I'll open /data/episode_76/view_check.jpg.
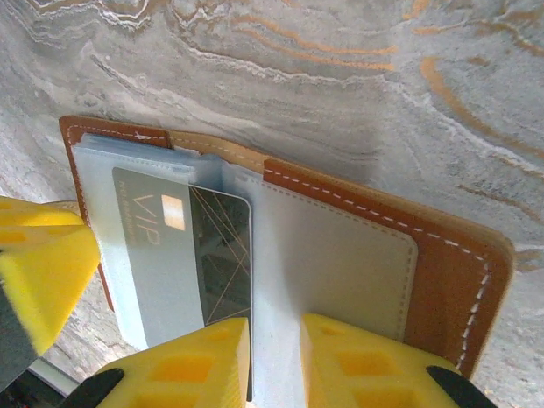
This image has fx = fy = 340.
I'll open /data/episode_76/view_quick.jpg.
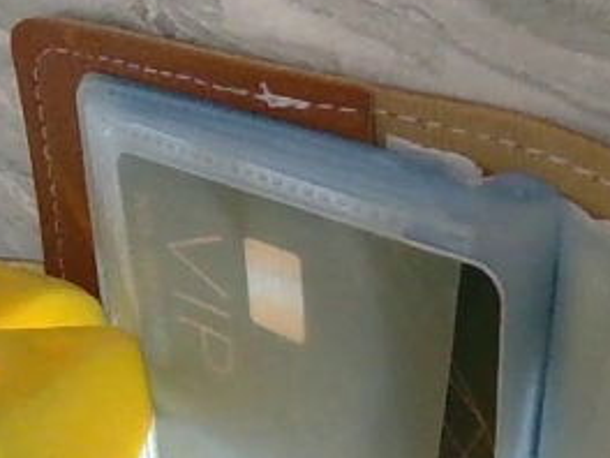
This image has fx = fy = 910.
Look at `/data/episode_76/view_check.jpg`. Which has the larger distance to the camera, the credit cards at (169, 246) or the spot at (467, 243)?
The credit cards at (169, 246) lies farther out.

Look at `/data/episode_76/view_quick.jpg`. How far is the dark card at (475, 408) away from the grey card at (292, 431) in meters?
Somewhere around 0.026 metres.

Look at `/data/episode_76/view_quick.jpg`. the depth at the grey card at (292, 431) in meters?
Roughly 0.104 metres.

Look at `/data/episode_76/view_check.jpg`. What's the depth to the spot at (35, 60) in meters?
That's 0.138 metres.

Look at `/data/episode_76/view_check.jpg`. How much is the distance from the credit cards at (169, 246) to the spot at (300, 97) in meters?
0.064 metres or so.

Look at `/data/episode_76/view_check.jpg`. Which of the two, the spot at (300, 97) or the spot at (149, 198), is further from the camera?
The spot at (149, 198) is further.

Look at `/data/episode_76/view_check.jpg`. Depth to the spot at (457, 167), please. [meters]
It's 0.078 metres away.

